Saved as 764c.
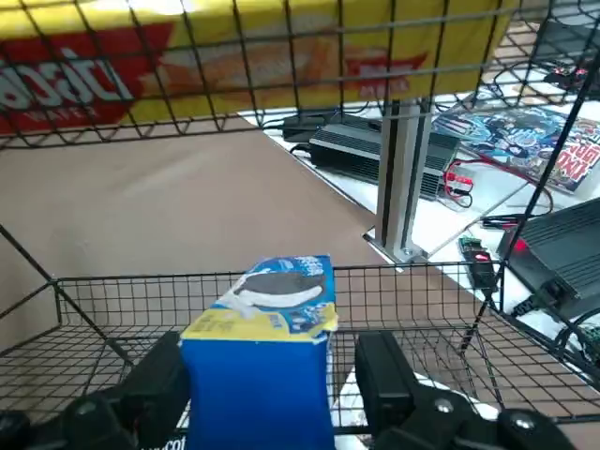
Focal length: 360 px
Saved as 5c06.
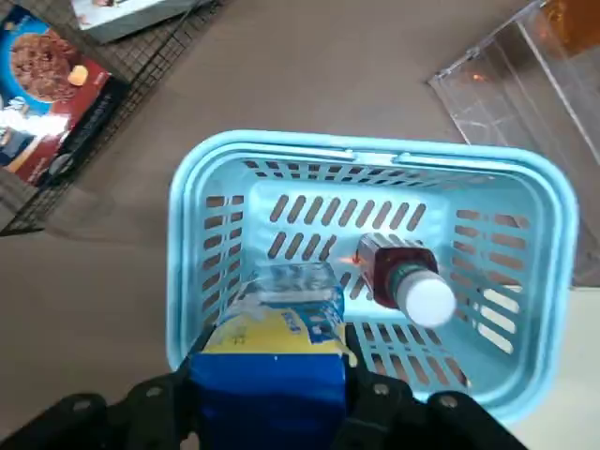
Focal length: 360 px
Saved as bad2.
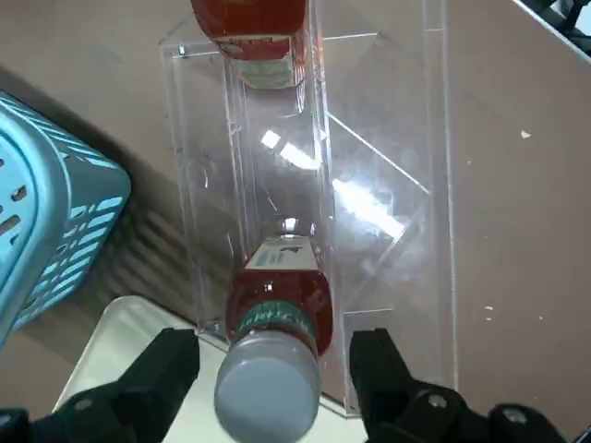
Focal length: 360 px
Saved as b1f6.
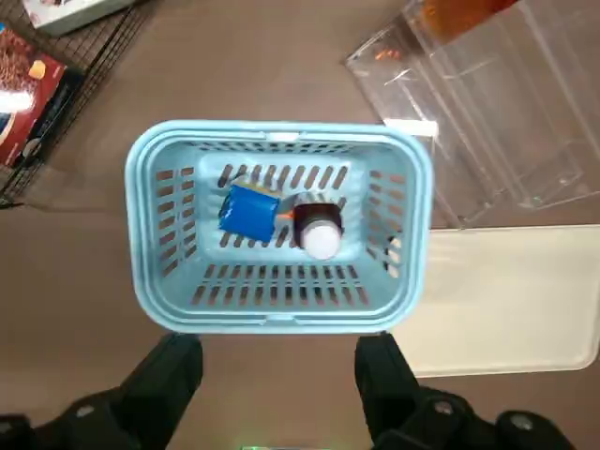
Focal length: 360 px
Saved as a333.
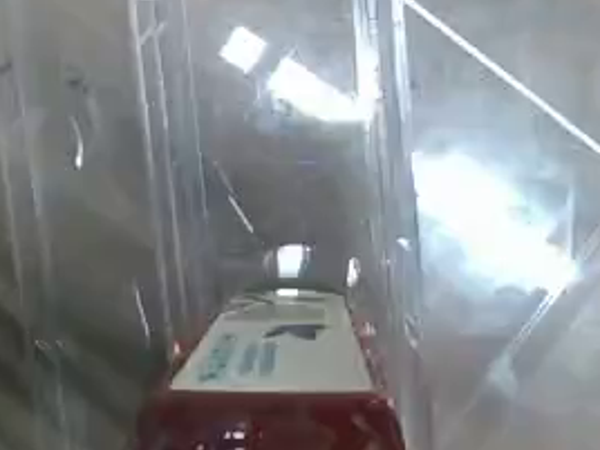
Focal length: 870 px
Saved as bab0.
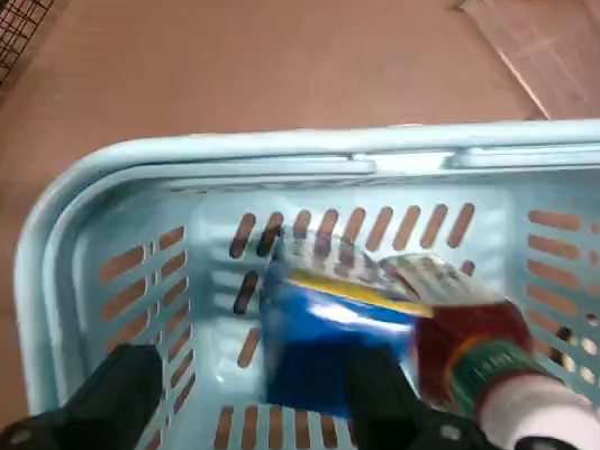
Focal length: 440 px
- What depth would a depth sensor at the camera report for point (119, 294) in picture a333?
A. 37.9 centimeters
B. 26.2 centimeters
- A
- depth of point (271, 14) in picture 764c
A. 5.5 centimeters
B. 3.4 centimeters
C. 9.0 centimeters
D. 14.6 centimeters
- C
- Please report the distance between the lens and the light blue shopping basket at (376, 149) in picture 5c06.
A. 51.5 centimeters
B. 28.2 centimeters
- B
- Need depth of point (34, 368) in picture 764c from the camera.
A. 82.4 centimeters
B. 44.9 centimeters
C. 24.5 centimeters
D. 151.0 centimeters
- B
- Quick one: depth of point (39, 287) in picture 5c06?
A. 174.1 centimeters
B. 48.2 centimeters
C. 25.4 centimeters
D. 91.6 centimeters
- B
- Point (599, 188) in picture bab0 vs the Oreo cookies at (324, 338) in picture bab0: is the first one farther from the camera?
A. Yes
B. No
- A
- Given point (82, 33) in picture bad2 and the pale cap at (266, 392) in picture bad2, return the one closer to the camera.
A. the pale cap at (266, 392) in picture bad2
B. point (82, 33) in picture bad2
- A
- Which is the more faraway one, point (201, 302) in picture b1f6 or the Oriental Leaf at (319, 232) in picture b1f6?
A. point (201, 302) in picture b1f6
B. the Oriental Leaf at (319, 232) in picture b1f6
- A
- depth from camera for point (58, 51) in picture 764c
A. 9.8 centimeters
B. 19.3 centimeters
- A
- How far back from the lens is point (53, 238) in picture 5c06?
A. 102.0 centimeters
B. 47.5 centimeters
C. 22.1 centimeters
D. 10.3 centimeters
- B
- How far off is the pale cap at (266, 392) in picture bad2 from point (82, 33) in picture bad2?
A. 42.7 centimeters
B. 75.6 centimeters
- A
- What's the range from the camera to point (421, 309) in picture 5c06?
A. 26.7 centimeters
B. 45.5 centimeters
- A
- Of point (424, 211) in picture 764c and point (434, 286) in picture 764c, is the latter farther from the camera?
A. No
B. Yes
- A
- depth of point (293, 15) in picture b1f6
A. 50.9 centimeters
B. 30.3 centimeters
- A
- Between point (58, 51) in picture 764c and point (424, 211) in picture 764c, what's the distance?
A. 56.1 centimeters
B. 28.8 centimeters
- A
